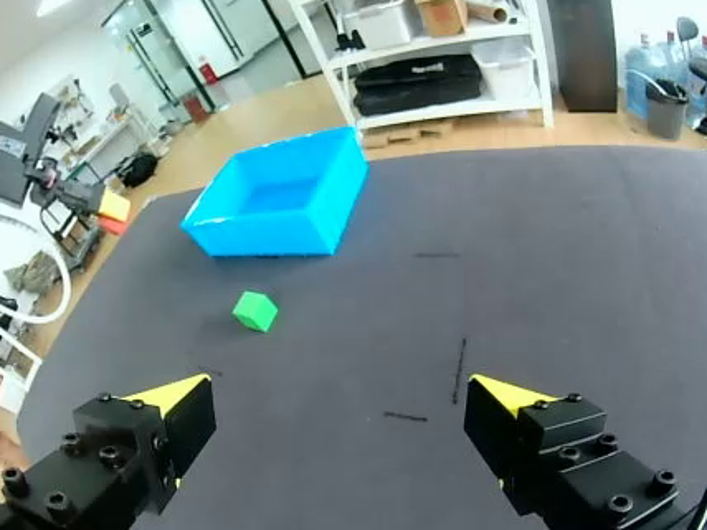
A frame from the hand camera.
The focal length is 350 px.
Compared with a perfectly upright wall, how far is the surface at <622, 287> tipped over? About 90 deg.
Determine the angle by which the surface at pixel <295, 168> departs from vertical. About 4 deg.
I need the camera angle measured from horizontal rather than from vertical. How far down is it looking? About 45 deg.
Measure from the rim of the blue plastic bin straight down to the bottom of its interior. About 0.071 metres.
